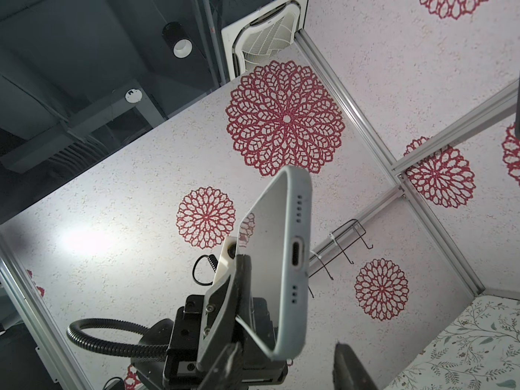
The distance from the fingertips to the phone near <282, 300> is 2cm.
